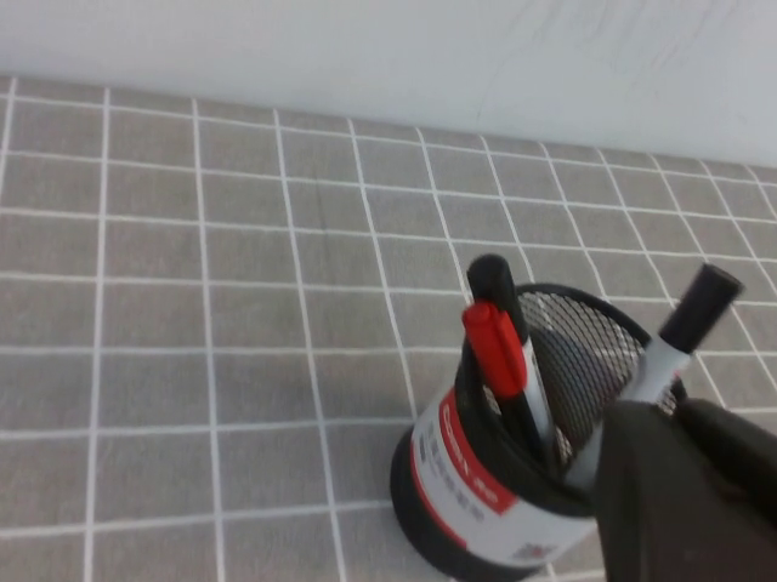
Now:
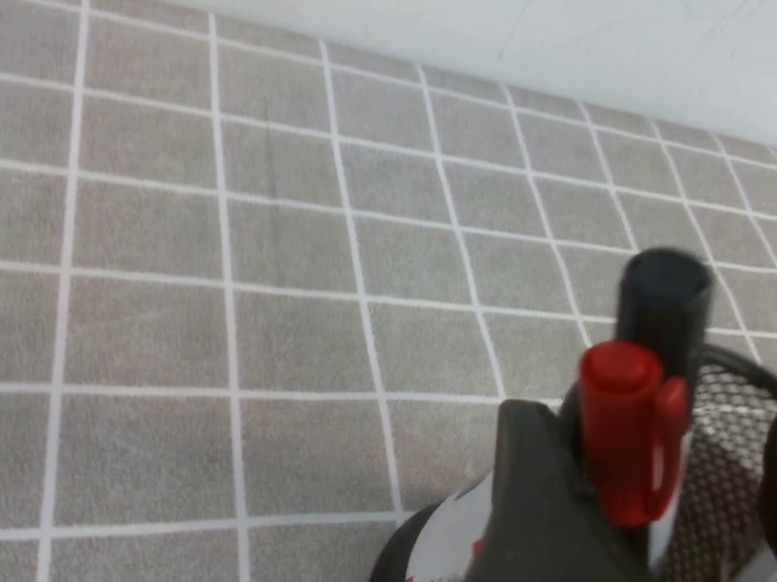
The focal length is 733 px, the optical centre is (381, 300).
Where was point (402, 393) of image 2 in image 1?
[415, 347]
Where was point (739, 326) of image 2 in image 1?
[663, 297]
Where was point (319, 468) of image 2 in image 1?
[365, 392]
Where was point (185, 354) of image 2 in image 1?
[279, 329]
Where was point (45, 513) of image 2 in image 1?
[212, 418]
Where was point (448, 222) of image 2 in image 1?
[443, 236]
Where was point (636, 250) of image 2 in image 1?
[583, 247]
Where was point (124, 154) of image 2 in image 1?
[230, 209]
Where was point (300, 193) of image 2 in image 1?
[341, 225]
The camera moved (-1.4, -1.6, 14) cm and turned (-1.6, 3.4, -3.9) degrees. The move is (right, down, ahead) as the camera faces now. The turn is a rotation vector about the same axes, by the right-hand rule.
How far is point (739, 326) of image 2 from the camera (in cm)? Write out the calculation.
Match in image 1: (663, 297)
Lens distortion: small
With the camera's turn undone = (663, 297) rotated by (1.6, -3.4, 3.9) degrees = (614, 294)
Disparity in x = 614 − 739 = -125 px
Pixels from centre = 614 − 381 = 233 px
Depth = (focal length × move right − pixels from centre × move ahead) / disparity = (733 × (-1.4) − 233 × 14) / (-125) = (-1026.2 − 3262) / (-125) = -4288.2 / (-125) = 34.3 cm
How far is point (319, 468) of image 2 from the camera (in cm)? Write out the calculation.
Match in image 1: (365, 392)
Lens distortion: small
With the camera's turn undone = (365, 392) rotated by (1.6, -3.4, 3.9) degrees = (316, 369)
Disparity in y = 369 − 468 = -99 px
Pixels from centre = 369 − 300 = 69 px
Depth = (focal length × move down − pixels from centre × move ahead) / disparity = (733 × (-1.6) − 69 × 14) / (-99) = (-1172.8 − 966) / (-99) = -2138.8 / (-99) = 21.6 cm
